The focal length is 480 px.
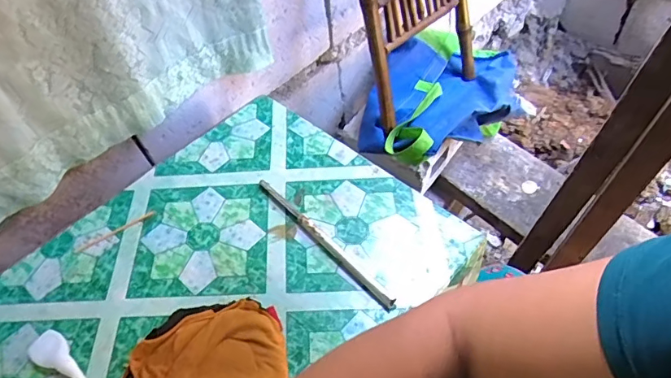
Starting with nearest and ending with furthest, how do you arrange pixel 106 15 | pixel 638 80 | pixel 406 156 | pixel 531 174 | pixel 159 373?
pixel 159 373 → pixel 638 80 → pixel 106 15 → pixel 406 156 → pixel 531 174

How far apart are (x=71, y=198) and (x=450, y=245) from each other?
524mm

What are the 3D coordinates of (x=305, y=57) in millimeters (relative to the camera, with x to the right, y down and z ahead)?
(-54, -241, 903)

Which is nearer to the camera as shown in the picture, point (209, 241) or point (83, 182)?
point (209, 241)

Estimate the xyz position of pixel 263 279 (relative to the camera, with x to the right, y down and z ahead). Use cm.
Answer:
(-8.0, 10.2, 54.6)

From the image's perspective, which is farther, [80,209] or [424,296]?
[80,209]

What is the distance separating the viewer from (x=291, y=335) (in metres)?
0.500

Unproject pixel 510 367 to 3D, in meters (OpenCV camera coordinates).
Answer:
(0.108, 0.110, 0.288)

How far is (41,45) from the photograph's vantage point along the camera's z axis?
0.565m

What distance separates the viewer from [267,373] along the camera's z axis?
46.3 centimetres

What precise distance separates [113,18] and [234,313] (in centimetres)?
37.6

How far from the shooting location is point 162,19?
649 mm

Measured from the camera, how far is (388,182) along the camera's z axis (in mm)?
611

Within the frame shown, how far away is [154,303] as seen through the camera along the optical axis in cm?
53.8

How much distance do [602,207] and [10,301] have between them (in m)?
0.736

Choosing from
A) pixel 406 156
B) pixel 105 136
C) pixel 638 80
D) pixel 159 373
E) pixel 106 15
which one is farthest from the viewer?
pixel 406 156

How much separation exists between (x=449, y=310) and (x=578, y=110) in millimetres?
1203

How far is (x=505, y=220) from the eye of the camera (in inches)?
36.34

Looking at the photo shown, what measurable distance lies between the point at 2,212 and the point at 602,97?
56.35 inches

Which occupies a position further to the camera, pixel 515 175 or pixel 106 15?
pixel 515 175

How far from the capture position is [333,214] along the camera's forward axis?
0.591 m

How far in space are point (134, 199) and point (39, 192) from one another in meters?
0.110

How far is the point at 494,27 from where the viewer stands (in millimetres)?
1331
